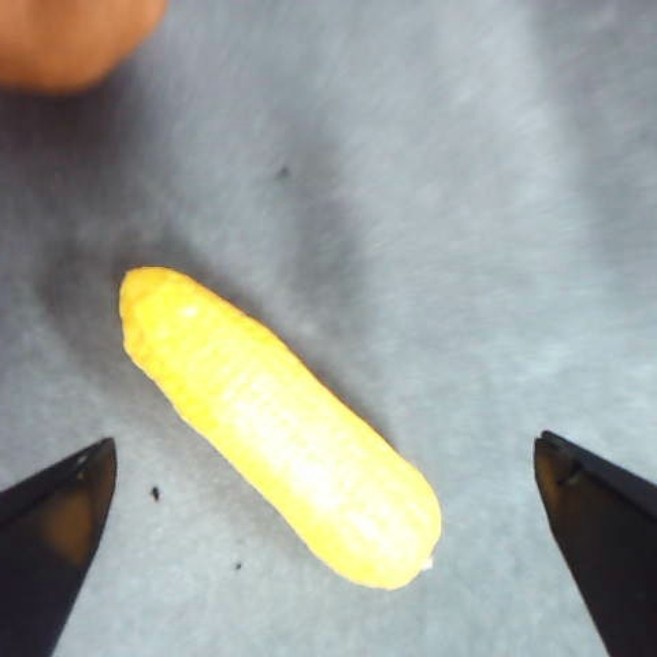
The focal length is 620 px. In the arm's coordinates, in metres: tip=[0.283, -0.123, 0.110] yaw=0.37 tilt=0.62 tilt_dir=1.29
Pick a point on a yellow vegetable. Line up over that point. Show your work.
Yellow vegetable: pixel (284, 423)
Spot straight below the gripper: (241, 455)
Error right in the picture ≈ 0.011 m
Error up in the picture ≈ 0.010 m
Picture right, in the arm's axes = (cos(yaw), sin(yaw)) = (cos(0.37), sin(0.37)) = (0.932, 0.362)
Picture up, in the arm's axes = (-sin(yaw), cos(yaw)) = (-0.362, 0.932)
Move = error right × picture right + error up × picture up = 0.011 × (0.932, 0.362) + 0.010 × (-0.362, 0.932) = (0.007, 0.013) m
New position = tip + move = (0.283, -0.123) + (0.007, 0.013) = (0.290, -0.110) m
Length of the move = √(0.007² + 0.013²) = 0.015 m
Lined up before the move (within 0.02 m)? 0.015 < 0.02, so yes
